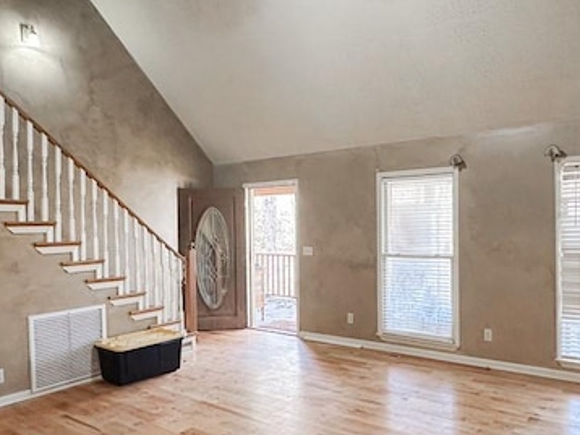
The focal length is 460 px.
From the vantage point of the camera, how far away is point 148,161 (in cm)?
640

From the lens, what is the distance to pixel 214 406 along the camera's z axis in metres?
3.85

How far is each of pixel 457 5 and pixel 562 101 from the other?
1.32 metres

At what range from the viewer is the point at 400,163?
516cm

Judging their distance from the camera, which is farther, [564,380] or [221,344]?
[221,344]

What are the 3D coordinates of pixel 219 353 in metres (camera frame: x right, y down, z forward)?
(-0.78, 1.58, 5.49)

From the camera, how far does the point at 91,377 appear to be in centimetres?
470

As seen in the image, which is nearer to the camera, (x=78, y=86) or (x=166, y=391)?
(x=166, y=391)

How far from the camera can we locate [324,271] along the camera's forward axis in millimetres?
5900

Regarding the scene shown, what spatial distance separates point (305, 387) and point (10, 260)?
2753 millimetres

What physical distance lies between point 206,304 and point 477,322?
12.3 ft

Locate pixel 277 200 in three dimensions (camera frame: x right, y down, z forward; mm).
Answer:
(-166, -296, 8451)

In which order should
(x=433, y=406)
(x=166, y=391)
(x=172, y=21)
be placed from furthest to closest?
(x=172, y=21), (x=166, y=391), (x=433, y=406)

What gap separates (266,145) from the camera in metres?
6.30

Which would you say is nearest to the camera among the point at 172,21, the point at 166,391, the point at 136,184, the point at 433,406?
the point at 433,406

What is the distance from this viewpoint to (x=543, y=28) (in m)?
3.44

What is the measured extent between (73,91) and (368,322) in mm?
4347

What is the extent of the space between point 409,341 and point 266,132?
3.14 meters

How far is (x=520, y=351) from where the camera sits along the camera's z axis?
426 cm

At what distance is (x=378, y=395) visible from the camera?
3.91 metres

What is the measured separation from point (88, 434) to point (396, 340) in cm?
317

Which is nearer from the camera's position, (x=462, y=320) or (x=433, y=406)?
(x=433, y=406)

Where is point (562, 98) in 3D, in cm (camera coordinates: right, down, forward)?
(244, -106, 387)
